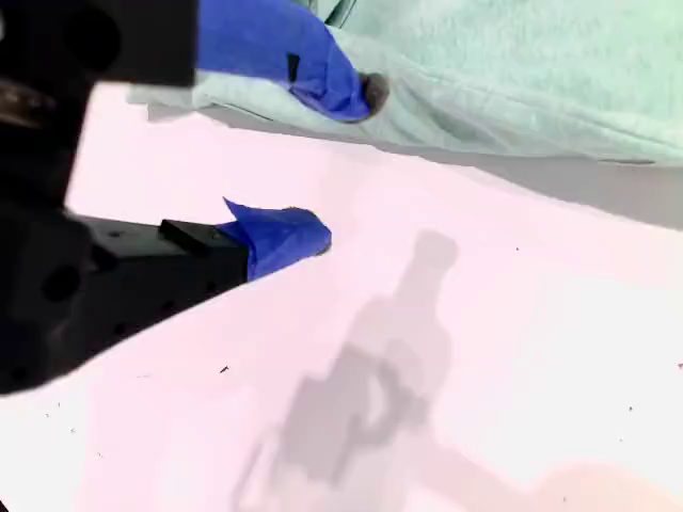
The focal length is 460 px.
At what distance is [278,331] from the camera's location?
0.177 m

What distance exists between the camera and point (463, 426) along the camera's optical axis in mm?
131

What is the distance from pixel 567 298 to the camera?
0.123 meters

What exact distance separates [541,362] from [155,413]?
169 mm

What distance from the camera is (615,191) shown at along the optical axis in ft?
0.398

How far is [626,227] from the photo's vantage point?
11.8 cm

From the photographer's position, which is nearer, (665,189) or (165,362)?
(665,189)

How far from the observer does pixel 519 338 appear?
0.417 feet

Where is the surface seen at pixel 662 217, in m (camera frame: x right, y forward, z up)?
(0.072, 0.114, 0.008)

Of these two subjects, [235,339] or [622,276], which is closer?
[622,276]

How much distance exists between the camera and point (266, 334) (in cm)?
18.0

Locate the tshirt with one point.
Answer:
(512, 64)

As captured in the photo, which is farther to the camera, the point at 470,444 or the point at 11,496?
the point at 11,496

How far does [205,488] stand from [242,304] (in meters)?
0.078

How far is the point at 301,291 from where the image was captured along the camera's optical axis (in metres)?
0.174

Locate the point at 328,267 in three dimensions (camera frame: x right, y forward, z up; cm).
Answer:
(-1.4, 16.9, -0.8)

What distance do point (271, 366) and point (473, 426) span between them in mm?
81

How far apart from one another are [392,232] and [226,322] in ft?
0.284
